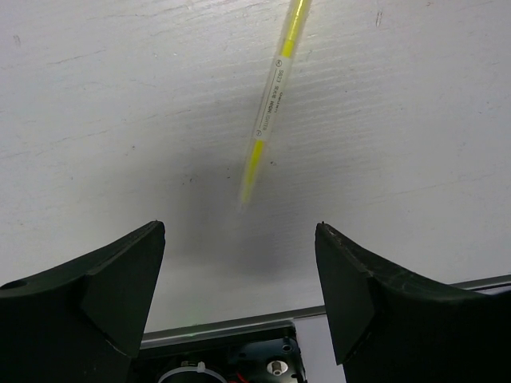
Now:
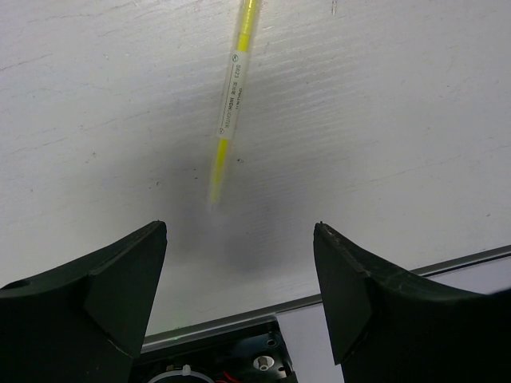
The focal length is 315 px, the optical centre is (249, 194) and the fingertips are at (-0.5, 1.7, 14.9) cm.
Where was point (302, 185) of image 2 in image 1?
[332, 191]
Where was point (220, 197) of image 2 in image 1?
[251, 198]
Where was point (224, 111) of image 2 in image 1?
[263, 113]
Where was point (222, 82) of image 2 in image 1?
[263, 85]
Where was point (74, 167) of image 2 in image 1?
[114, 158]
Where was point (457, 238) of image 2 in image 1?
[487, 257]
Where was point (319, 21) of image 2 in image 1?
[363, 31]
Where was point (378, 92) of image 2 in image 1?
[415, 105]
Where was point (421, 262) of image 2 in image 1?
[449, 279]
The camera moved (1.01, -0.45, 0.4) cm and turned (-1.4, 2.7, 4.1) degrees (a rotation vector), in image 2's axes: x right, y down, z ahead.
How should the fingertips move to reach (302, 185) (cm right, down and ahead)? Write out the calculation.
Same point in image 1: (332, 191)
Lens distortion: small
With the camera's turn undone = (332, 191) rotated by (1.4, -2.7, -4.1) degrees = (316, 178)
Shift in x = 316 - 302 = 14 px
Pixels from centre = 316 - 249 = 67 px
Depth = (focal length * move right - pixels from centre * move ahead) / shift = (315 * 1.01 - 67 * 0.4) / 14 = (318.15 - 26.8) / 14 = 291.35 / 14 = 20.8 cm
Right of the camera = (x - centre x) * depth / focal length = (302 - 249) * 20.8 / 315 = 3.5 cm
Down from the camera = (y - centre y) * depth / focal length = (185 - 194) * 20.8 / 315 = -0.6 cm
Offset = (right, down, depth) - fingertips = (3.5, -0.6, 20.8) - (-0.5, 1.7, 14.9) = (4.0, -2.3, 5.9) cm
Would closing now pinch that exact spot? no
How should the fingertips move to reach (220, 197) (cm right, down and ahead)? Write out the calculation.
Same point in image 1: (251, 198)
Lens distortion: small
With the camera's turn undone = (251, 198) rotated by (1.4, -2.7, -4.1) degrees = (236, 191)
Shift in x = 236 - 220 = 16 px
Pixels from centre = 236 - 249 = -13 px
Depth = (focal length * move right - pixels from centre * move ahead) / shift = (315 * 1.01 - (-13) * 0.4) / 16 = (318.15 - (-5.2)) / 16 = 323.35 / 16 = 20.2 cm
Right of the camera = (x - centre x) * depth / focal length = (220 - 249) * 20.2 / 315 = -1.9 cm
Down from the camera = (y - centre y) * depth / focal length = (197 - 194) * 20.2 / 315 = 0.2 cm
Offset = (right, down, depth) - fingertips = (-1.9, 0.2, 20.2) - (-0.5, 1.7, 14.9) = (-1.4, -1.5, 5.3) cm
Would closing now pinch that exact spot? no
